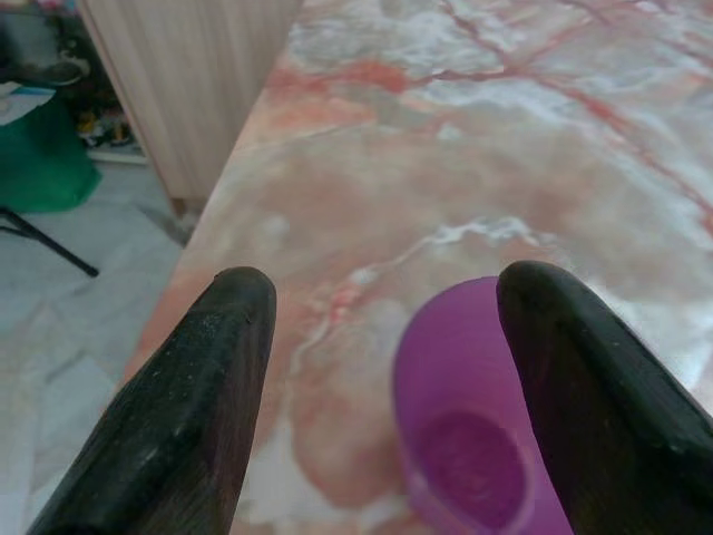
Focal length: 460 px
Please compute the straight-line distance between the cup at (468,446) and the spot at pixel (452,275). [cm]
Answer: 8.9 cm.
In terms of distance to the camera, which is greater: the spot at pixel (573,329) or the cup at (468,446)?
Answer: The cup at (468,446).
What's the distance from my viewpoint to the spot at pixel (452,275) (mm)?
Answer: 242 mm.
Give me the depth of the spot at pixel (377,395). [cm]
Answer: 20.0 cm.
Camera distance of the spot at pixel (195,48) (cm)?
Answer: 88.8 cm.
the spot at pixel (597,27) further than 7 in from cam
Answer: Yep.
